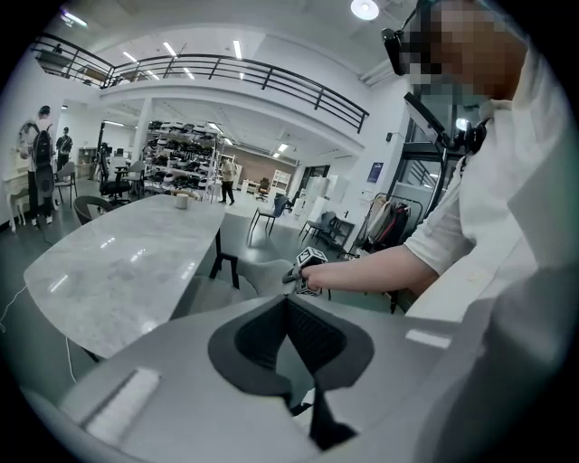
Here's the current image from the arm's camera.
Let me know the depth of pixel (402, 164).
around 7.9 ft
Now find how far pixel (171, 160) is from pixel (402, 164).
around 17.4 ft
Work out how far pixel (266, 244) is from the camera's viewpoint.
around 8.5 ft
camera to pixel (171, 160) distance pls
around 7.8 ft
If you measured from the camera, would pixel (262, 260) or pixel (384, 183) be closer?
pixel (262, 260)
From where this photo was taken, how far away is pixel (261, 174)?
around 18.1 ft
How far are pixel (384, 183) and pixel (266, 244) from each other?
around 9.3 ft
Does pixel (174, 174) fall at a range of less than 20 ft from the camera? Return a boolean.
true
